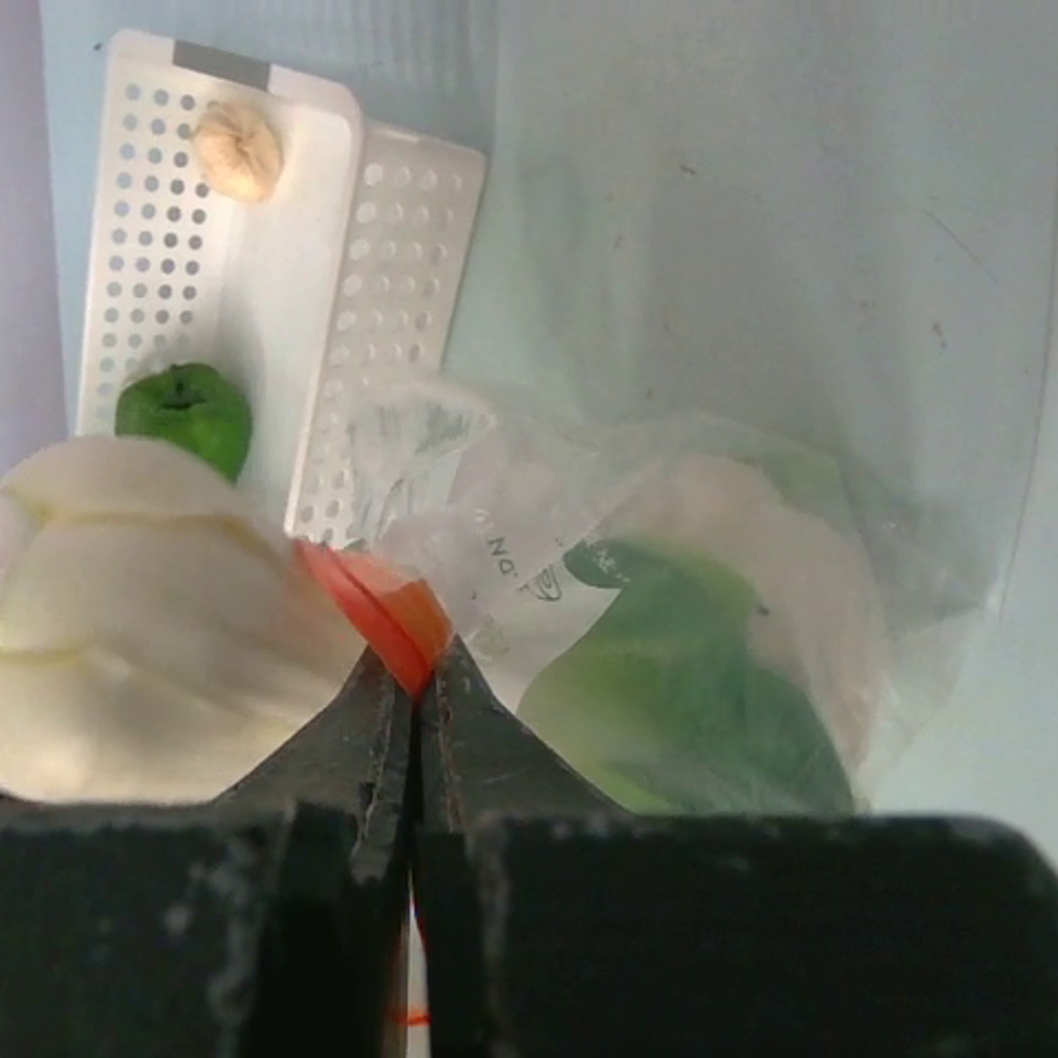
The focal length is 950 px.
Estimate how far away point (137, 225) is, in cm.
52.3
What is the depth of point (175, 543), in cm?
14.6
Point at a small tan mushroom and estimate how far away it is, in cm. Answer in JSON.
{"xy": [239, 148], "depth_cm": 49.1}
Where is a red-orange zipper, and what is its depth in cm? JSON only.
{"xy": [380, 600], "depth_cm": 13.2}
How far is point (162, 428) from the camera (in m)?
0.531
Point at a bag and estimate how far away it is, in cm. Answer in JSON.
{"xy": [803, 552], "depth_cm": 31.7}
